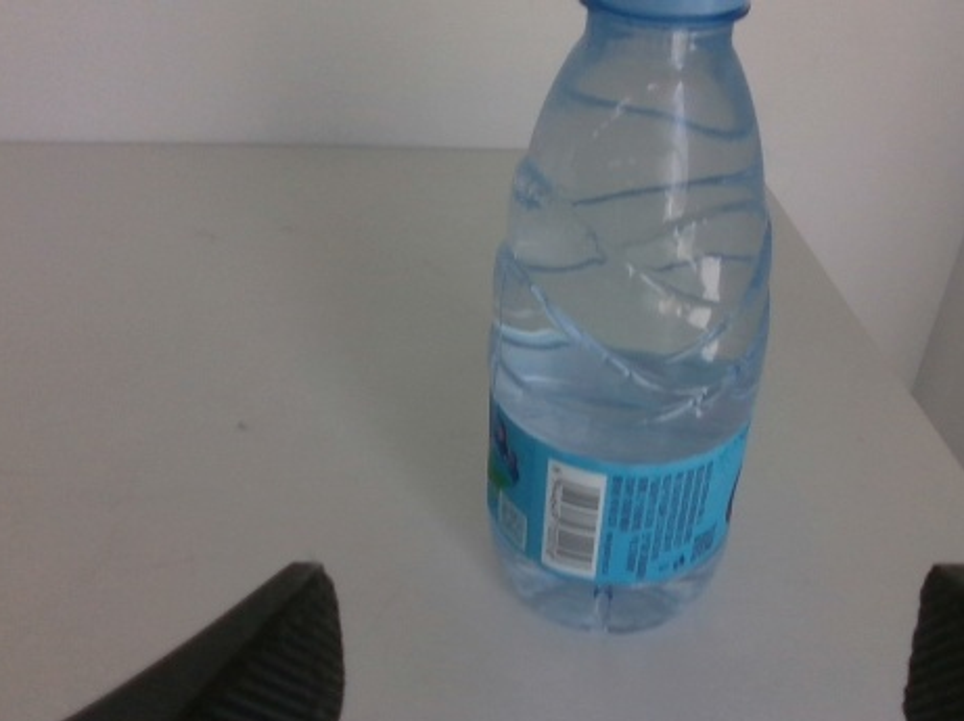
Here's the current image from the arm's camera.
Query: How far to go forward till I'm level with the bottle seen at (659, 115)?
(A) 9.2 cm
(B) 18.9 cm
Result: A
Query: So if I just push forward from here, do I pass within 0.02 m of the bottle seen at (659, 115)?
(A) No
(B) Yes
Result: A
